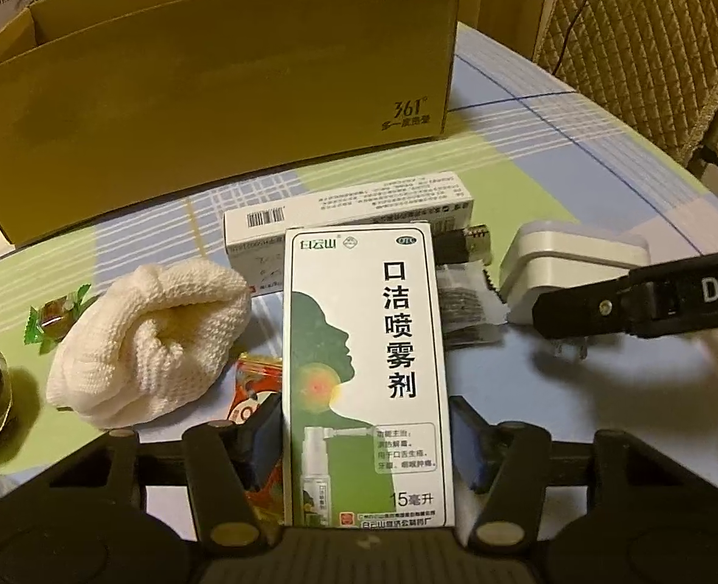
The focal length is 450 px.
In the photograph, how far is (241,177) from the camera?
0.978ft

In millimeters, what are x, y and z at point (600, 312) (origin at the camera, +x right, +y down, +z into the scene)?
(80, 7, 135)

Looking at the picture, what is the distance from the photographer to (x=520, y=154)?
31.7 centimetres

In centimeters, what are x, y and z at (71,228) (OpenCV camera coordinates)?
(-20.2, -4.5, 27.2)

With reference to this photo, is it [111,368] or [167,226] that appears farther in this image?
[167,226]

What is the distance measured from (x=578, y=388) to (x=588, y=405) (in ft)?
0.033

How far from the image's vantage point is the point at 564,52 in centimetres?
77.2

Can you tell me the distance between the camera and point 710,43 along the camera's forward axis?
1.588 feet

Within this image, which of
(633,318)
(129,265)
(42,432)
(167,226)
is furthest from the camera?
(167,226)

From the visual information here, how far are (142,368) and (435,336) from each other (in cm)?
11.1

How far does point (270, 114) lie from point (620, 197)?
0.250m

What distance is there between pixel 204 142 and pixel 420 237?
0.564ft

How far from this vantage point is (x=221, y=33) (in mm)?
210

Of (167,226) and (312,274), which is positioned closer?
(312,274)

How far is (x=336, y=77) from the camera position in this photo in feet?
0.847

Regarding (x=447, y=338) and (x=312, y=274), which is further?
(x=447, y=338)

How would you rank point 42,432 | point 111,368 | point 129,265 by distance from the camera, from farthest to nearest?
point 129,265, point 42,432, point 111,368

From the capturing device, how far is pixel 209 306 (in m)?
0.188

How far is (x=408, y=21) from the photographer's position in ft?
0.790

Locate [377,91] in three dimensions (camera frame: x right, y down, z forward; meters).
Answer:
(0.012, -0.131, 0.277)

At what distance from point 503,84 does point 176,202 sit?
316 millimetres

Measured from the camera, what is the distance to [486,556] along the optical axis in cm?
5.7

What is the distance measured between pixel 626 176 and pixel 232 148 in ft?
0.962
